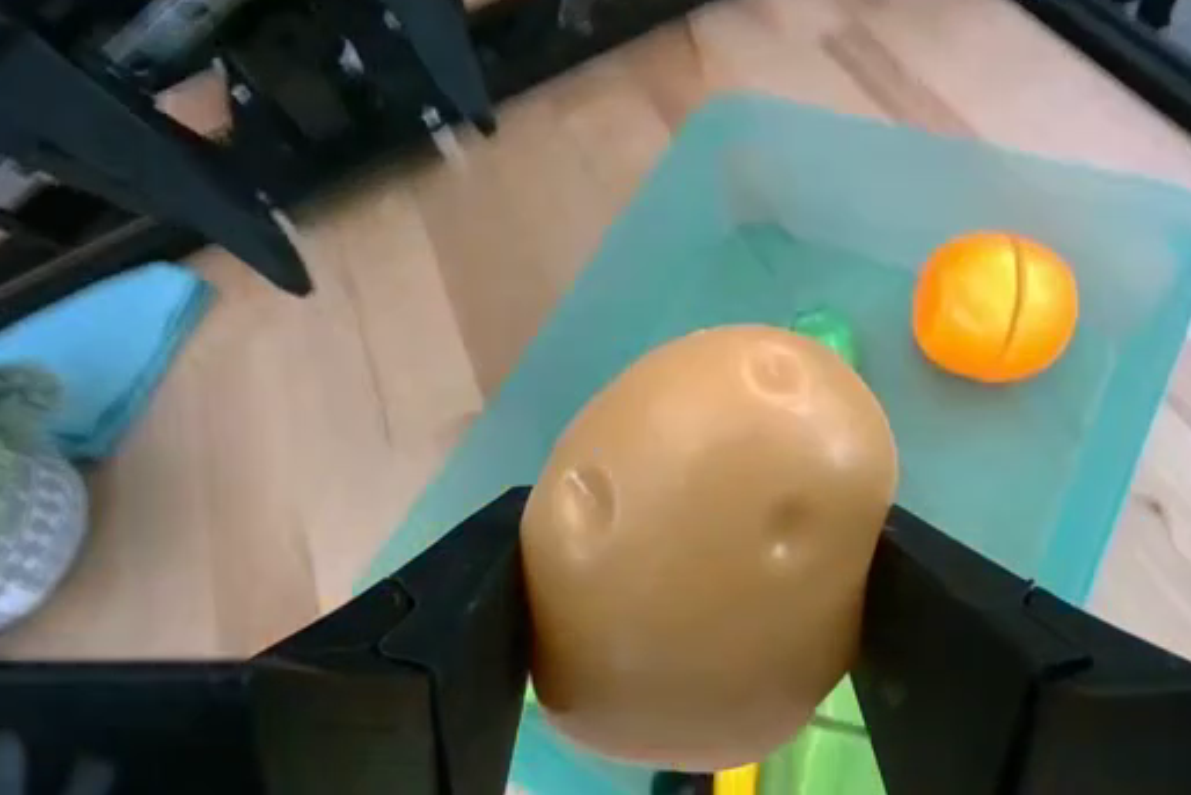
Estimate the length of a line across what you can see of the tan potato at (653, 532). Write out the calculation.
Real size ≈ 3.8 cm
Edges: (530, 503), (863, 583)
Size in pixels = √((863 - 530)² + (583 - 503)²) = 342 px
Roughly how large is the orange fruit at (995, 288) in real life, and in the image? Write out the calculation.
Real size ≈ 5.2 cm
Edges: (995, 232), (995, 381)
Size in pixels = 381 - 232 = 149 px
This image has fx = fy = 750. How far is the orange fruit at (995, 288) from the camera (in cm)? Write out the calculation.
Distance = focal length × real size / size in pixels = 750 × 5.2 / 149 = 26.2 cm
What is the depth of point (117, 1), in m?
0.18
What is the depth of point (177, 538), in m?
0.34
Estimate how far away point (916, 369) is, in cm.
29.6
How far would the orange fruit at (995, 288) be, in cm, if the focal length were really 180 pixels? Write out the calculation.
Distance = focal length × real size / size in pixels = 180 × 5.2 / 149 = 6.3 cm
